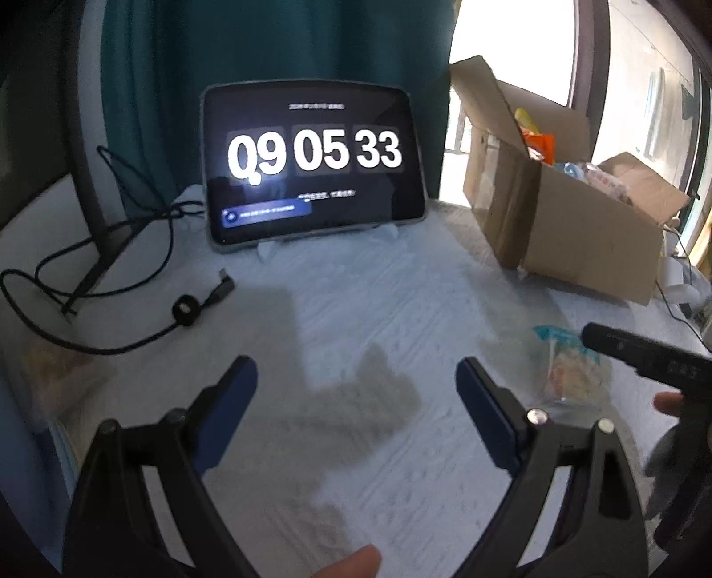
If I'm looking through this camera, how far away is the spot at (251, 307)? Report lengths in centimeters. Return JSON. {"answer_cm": 20.6}
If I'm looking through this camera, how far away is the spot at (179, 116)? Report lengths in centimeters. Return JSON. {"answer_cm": 25.9}
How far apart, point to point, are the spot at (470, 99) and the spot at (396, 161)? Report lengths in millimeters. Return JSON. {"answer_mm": 144}
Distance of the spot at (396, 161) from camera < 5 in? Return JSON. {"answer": false}
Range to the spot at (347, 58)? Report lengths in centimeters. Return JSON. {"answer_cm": 24.2}
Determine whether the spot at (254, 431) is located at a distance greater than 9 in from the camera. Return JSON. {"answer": false}
